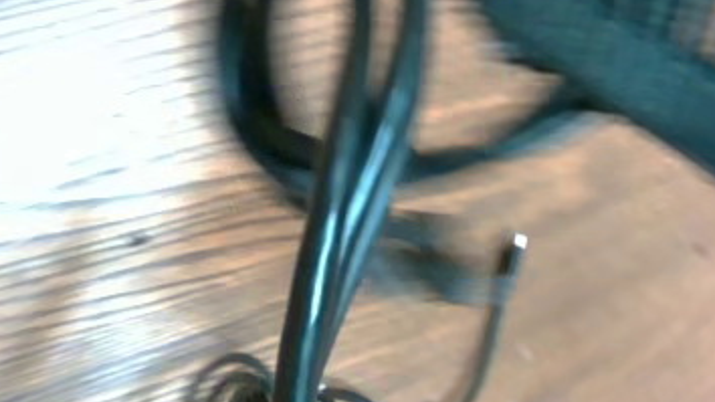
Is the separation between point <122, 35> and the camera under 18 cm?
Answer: No.
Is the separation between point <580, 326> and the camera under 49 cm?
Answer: Yes.
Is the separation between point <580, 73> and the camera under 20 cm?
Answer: Yes.
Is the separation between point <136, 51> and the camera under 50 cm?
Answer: Yes.
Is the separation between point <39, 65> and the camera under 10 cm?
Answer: No.
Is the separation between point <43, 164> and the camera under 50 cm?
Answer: Yes.
